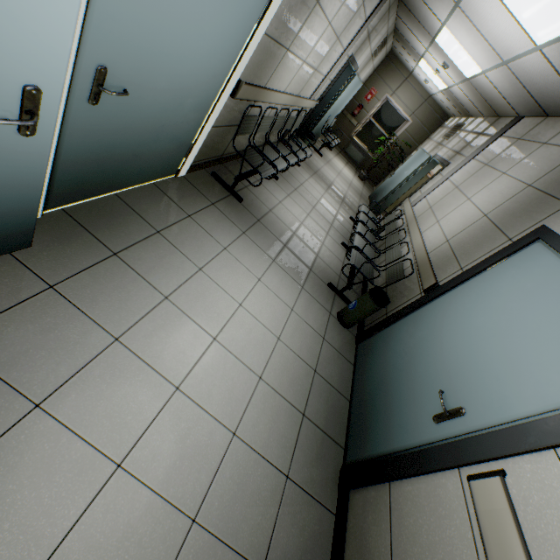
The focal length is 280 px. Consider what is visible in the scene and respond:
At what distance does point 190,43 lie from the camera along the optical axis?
187 cm

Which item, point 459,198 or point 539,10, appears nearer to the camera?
point 539,10

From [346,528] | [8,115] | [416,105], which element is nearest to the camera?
[8,115]

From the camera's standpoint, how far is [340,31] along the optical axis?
4.07 meters

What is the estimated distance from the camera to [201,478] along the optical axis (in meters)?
1.64

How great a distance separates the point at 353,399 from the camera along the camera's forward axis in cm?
283

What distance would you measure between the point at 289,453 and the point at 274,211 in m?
3.25

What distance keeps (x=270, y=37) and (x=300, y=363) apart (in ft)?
10.3

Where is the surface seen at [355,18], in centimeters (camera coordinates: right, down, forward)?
(114, -392, 420)

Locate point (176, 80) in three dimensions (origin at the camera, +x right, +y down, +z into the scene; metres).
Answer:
(-0.75, -1.44, 2.02)

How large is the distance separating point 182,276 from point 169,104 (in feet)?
4.45

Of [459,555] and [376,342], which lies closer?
[459,555]

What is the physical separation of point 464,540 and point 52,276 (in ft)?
8.95

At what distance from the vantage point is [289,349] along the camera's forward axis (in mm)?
2746

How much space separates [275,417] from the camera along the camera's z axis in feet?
7.20

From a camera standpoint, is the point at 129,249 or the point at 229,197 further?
the point at 229,197

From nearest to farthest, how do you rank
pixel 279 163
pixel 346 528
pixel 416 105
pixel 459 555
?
pixel 459 555
pixel 346 528
pixel 279 163
pixel 416 105

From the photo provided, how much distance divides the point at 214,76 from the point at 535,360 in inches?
124

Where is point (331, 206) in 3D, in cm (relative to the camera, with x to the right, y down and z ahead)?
(116, -168, 636)

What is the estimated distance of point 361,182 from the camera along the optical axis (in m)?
10.5

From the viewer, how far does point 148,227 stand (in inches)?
98.5

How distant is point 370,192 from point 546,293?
930 centimetres

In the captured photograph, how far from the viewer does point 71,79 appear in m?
1.41
